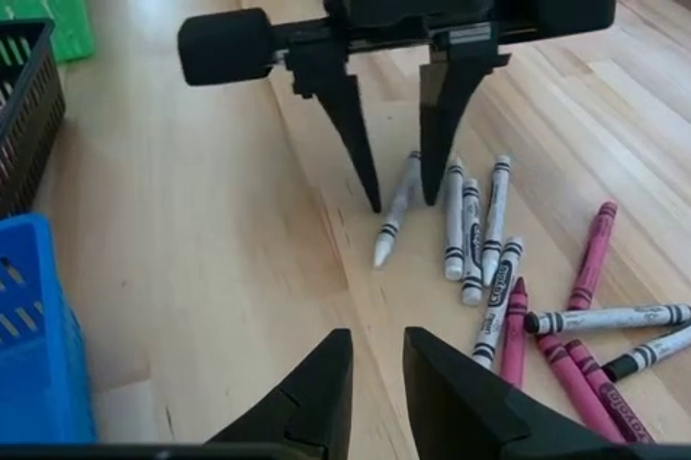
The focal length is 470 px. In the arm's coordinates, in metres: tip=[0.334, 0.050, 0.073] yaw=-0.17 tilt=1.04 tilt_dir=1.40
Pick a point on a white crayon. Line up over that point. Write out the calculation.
White crayon: pixel (504, 161)
Spot straight below the gripper: (368, 458)
Error right in the picture ~ 0.086 m
Error up in the picture ~ 0.163 m
Picture right, in the arm's axes = (cos(yaw), sin(yaw)) = (cos(-0.17), sin(-0.17)) = (0.986, -0.169)
Picture up, in the arm's axes = (-sin(yaw), cos(yaw)) = (0.169, 0.986)
Move = error right * picture right + error up * picture up = 0.086 * (0.986, -0.169) + 0.163 * (0.169, 0.986) = (0.112, 0.146) m
Goal = tip + move = (0.334, 0.050) + (0.112, 0.146) = (0.446, 0.196) m
Distance to move = sqrt(0.112**2 + 0.146**2) = 0.184 m
Lined up already (within 0.02 m)? 0.184 >= 0.02, so no
